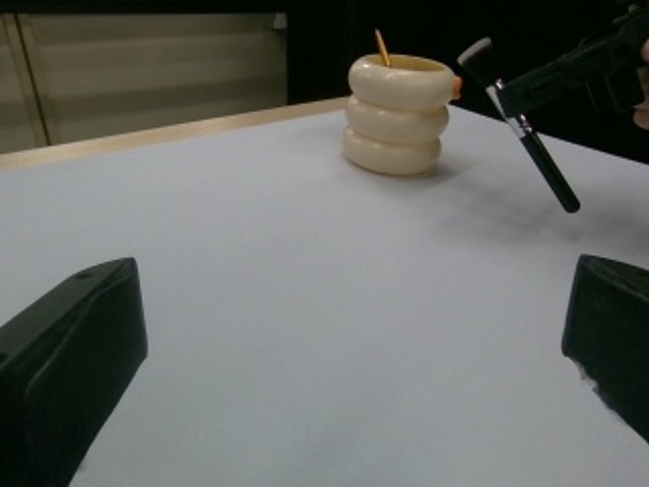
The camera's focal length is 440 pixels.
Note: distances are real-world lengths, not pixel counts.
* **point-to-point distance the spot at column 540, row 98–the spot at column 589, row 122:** 77.3 cm
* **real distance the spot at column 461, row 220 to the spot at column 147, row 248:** 25.0 cm
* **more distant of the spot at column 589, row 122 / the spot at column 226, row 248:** the spot at column 589, row 122
